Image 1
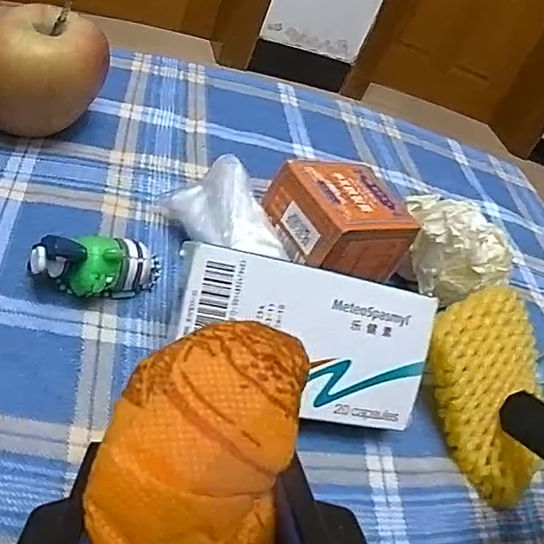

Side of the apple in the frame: left.
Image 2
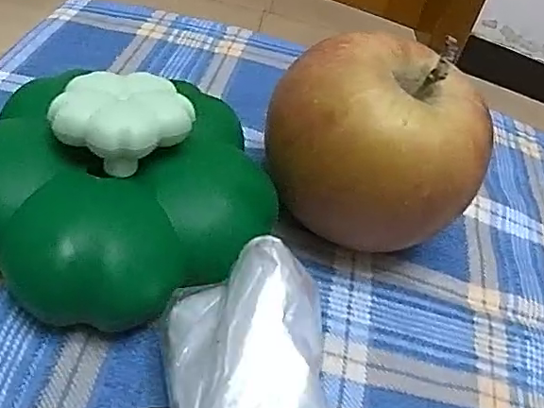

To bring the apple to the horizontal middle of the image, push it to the left.
